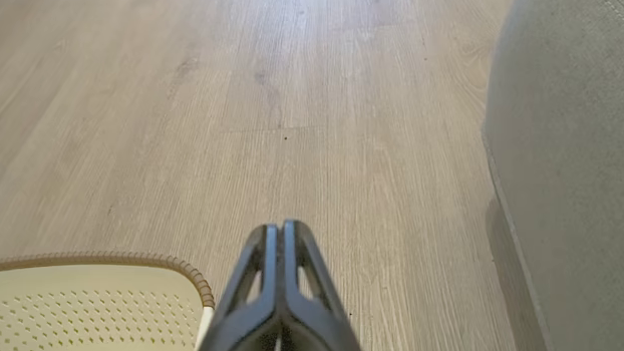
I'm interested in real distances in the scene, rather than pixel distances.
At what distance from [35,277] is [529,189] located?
18.87 inches

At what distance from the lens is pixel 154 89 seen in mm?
965

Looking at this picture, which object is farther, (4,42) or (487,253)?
(4,42)

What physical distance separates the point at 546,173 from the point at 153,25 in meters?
1.000

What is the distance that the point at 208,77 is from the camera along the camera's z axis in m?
0.976

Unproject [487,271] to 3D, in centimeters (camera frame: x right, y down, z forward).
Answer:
(20.4, 11.2, 60.9)

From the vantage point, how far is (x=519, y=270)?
1.977 feet

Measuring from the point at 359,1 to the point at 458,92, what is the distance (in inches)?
15.66

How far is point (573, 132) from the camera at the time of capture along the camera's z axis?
0.363 m

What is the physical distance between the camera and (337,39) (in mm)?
1021

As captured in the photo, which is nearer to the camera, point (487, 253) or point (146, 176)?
point (487, 253)

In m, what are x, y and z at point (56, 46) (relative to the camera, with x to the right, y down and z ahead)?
(-0.610, -0.307, 1.146)

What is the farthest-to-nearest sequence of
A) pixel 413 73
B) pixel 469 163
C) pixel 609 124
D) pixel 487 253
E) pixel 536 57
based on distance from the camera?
pixel 413 73
pixel 469 163
pixel 487 253
pixel 536 57
pixel 609 124

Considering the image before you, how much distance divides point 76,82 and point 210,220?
535mm

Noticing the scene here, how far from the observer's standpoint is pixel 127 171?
0.805m

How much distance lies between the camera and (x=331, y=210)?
70.3 cm

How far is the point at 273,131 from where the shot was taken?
0.834m

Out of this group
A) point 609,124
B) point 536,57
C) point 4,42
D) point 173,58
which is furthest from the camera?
point 4,42

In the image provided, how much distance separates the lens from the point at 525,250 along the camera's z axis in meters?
0.452

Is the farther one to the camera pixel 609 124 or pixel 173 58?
pixel 173 58

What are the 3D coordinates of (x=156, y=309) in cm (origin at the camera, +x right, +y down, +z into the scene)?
(-16.2, 13.9, 51.5)

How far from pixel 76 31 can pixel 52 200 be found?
59.5cm

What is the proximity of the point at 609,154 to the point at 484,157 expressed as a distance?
419 mm
